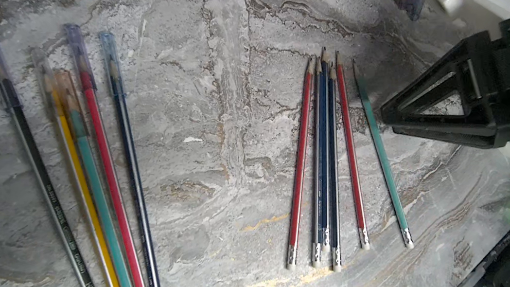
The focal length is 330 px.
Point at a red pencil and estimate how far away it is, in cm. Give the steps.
Location: (307, 81)
Edges: (290, 267), (310, 58)
Span in the image = √((310 − 290)² + (267 − 58)²) = 210 px
Actual span ≈ 18.3 cm
Distance = focal length × actual span / span in the image = 330 × 18.3 / 210 = 28.8 cm
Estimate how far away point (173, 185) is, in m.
0.25
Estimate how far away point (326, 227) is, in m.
0.29
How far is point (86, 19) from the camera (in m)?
0.25
